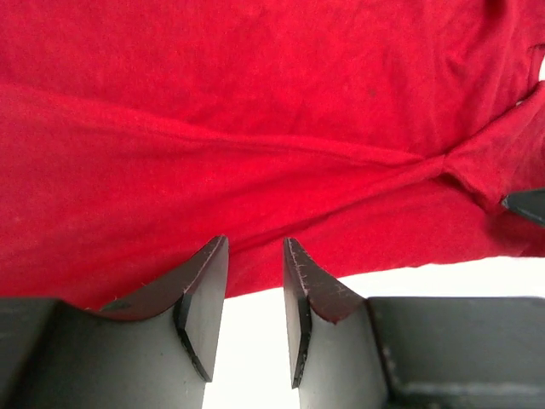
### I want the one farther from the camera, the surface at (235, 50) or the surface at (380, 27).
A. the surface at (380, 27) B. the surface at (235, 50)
A. the surface at (380, 27)

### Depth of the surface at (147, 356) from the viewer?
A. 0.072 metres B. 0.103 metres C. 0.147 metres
A. 0.072 metres

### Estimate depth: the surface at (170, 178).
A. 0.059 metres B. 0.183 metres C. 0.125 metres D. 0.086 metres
B. 0.183 metres

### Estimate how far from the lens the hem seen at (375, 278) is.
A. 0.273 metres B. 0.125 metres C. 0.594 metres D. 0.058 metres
A. 0.273 metres

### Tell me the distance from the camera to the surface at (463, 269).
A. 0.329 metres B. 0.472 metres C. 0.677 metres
A. 0.329 metres

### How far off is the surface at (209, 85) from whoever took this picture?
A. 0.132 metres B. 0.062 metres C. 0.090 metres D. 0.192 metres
D. 0.192 metres

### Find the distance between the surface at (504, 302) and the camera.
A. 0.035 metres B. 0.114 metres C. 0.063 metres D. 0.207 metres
A. 0.035 metres

